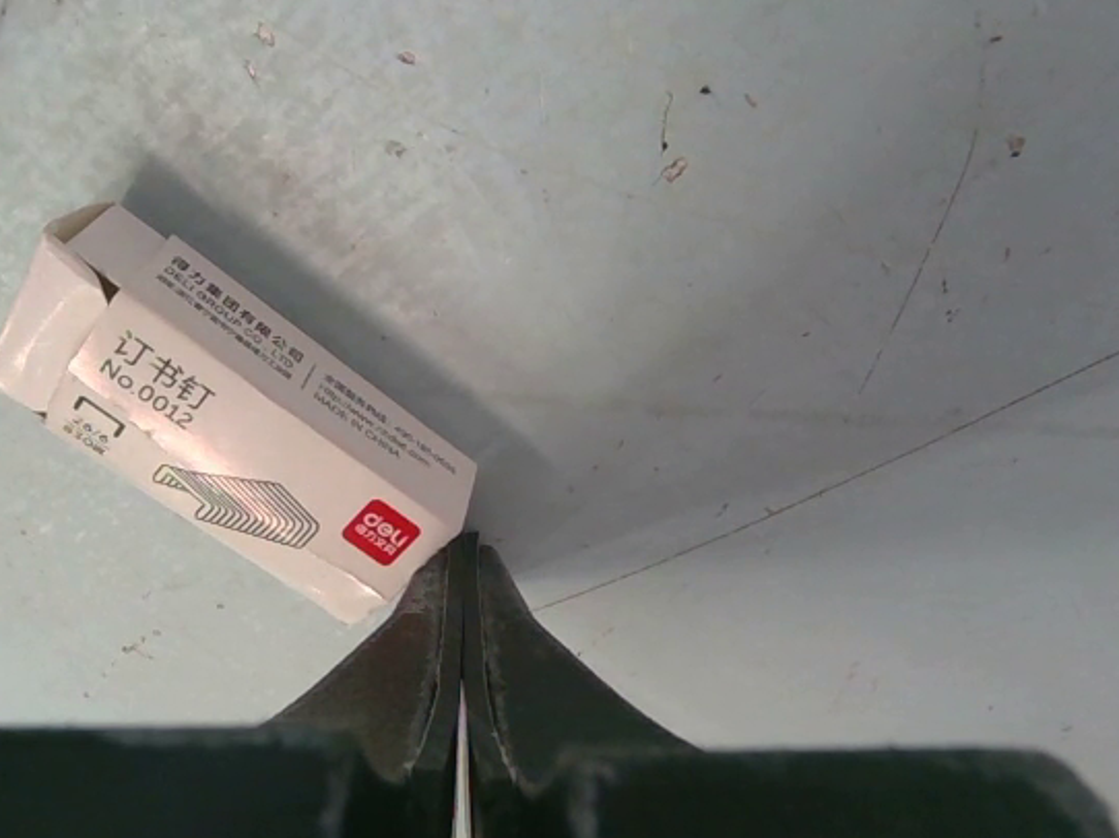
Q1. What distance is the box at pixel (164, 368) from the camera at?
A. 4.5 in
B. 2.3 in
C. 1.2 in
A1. A

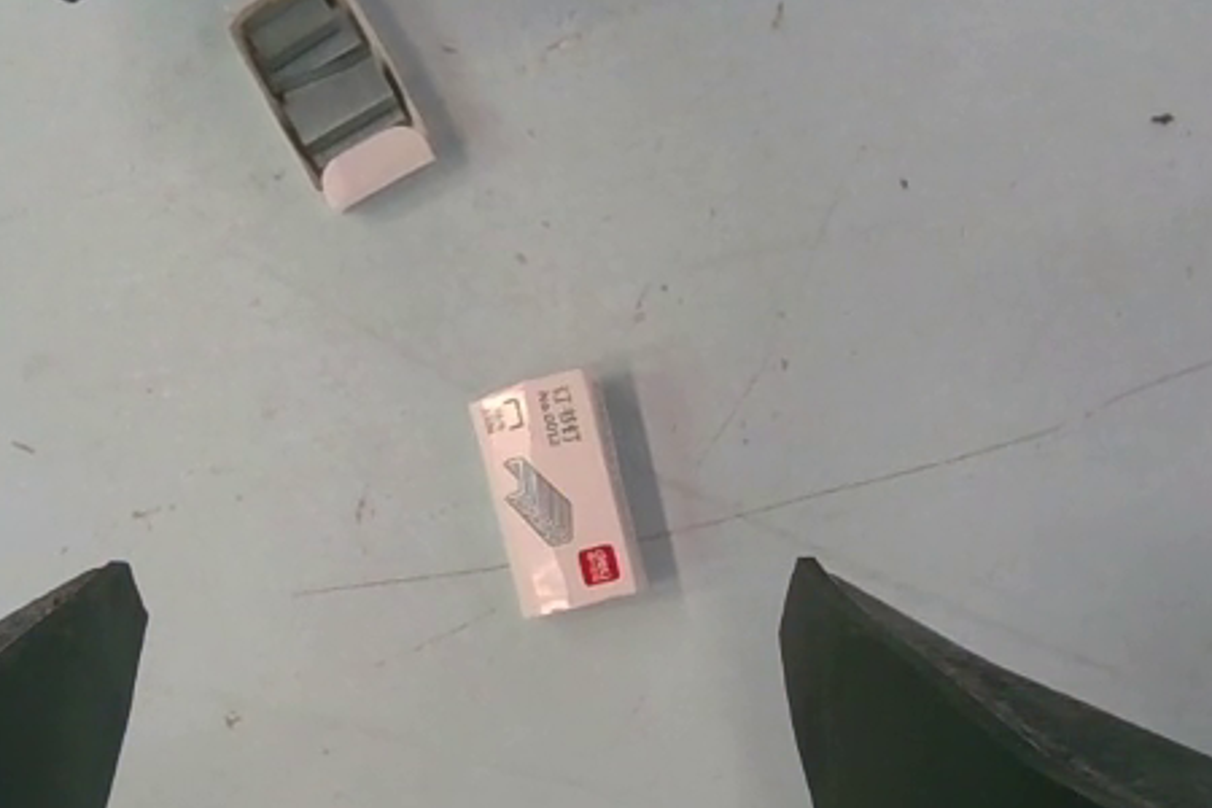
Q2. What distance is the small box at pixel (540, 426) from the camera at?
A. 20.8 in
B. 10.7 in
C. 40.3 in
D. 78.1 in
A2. B

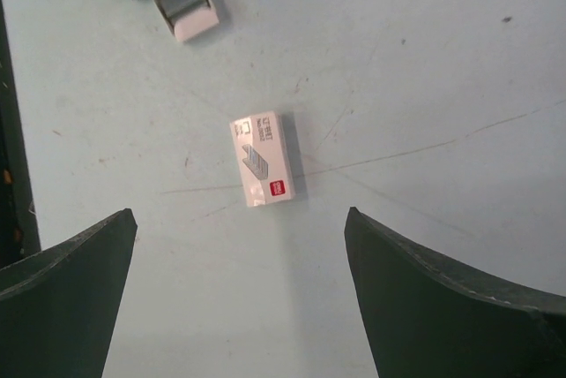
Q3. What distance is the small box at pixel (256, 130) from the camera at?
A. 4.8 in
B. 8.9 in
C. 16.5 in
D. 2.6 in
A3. B

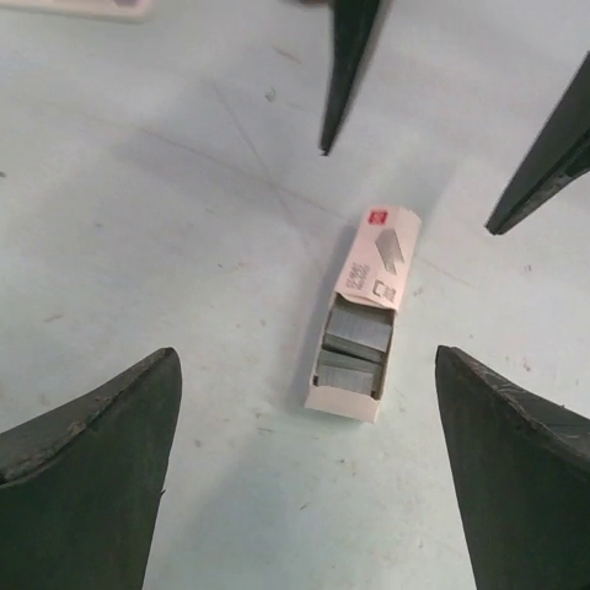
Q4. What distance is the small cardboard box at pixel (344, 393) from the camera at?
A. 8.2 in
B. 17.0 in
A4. A

